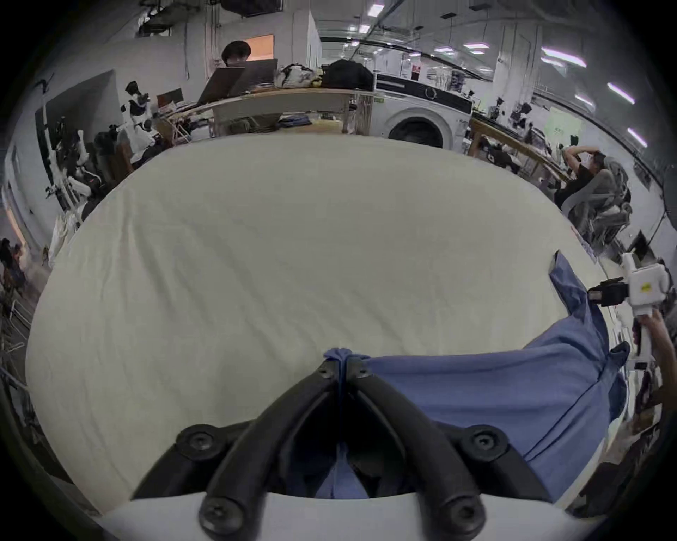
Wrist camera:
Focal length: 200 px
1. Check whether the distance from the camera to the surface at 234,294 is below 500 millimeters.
yes
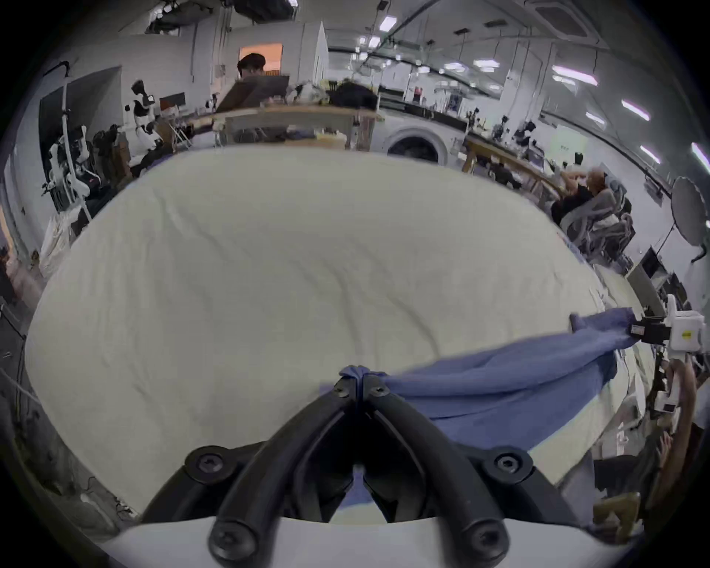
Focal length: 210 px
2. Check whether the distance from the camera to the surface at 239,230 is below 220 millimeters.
no
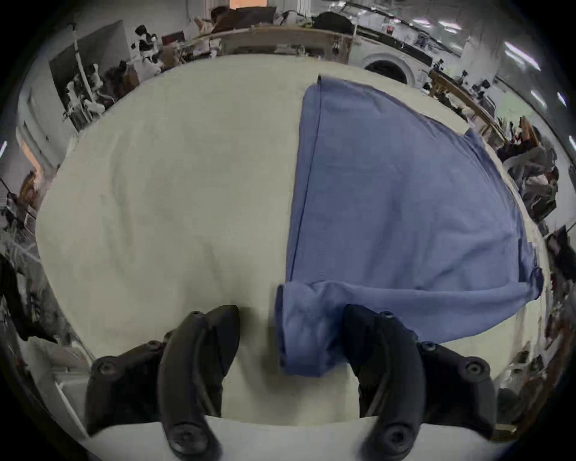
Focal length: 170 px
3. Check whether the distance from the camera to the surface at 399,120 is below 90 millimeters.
no
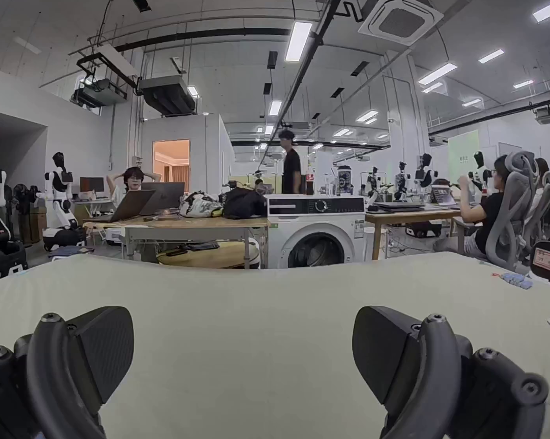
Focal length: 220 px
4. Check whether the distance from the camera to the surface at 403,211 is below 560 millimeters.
no
